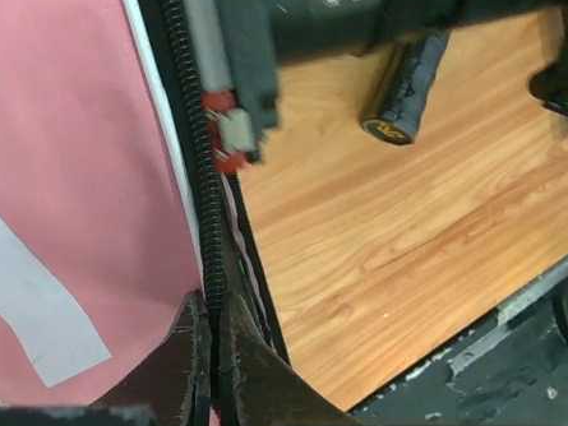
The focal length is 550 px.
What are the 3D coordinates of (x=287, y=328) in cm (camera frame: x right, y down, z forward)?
(0.1, 6.4, 30.5)

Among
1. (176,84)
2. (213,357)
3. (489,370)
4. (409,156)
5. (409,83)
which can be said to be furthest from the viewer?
(489,370)

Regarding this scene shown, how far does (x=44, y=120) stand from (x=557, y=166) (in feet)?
1.228

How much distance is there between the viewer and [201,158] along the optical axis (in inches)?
4.92

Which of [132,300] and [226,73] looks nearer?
[226,73]

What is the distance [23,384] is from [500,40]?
35.1 cm

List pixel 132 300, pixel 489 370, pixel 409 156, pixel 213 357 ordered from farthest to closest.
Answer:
pixel 489 370
pixel 409 156
pixel 132 300
pixel 213 357

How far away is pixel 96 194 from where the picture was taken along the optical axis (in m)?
0.142

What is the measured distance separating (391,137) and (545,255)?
0.171 metres

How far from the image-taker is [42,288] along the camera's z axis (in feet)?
0.517

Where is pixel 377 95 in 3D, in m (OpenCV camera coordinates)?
(0.051, -0.066, 0.322)

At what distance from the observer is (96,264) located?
0.150m

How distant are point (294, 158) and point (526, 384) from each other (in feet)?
0.796

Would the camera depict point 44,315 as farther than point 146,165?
Yes

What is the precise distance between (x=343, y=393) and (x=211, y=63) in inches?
9.79

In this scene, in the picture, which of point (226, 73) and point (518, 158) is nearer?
point (226, 73)

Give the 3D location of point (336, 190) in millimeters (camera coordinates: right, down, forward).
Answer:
(28, -12, 319)

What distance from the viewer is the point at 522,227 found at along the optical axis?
1.309ft

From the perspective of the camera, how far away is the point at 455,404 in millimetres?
369

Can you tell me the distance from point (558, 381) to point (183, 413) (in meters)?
0.416

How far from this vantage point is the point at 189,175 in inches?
4.92

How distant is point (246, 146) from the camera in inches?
5.21

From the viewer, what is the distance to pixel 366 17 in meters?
0.148
